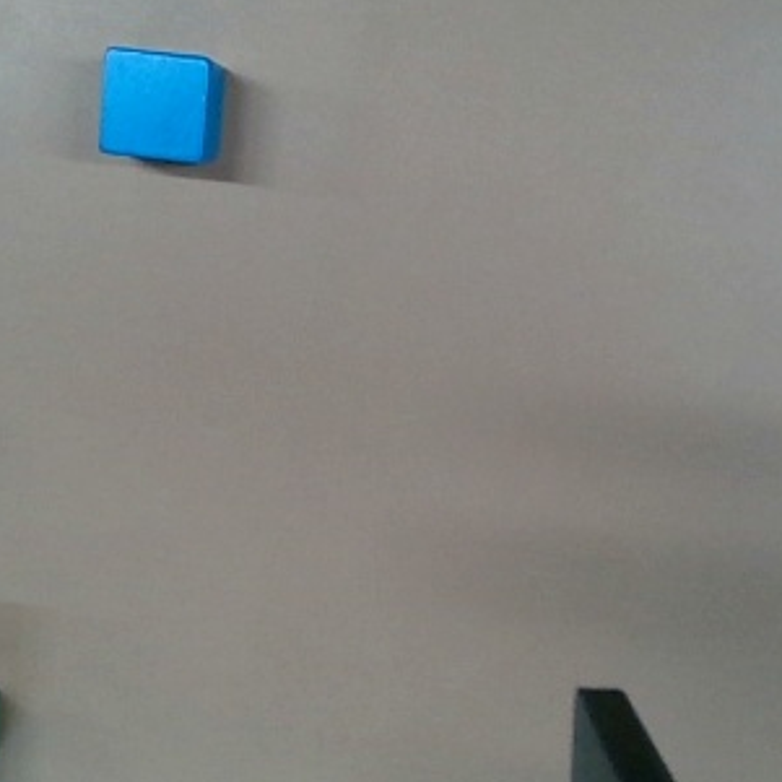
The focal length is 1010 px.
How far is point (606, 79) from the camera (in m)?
0.51
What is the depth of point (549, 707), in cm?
57.9
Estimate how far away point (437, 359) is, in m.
0.54
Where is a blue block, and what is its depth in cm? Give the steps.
Position in the image: (159, 107)
Edge pixels: (102, 101), (218, 110)
Size in pixels = √((218 − 102)² + (110 − 101)²) = 116 px
Actual size ≈ 5.4 cm
Distance from the camera = focal length × actual size ÷ size in pixels = 1010 × 5.4 ÷ 116 = 47.0 cm
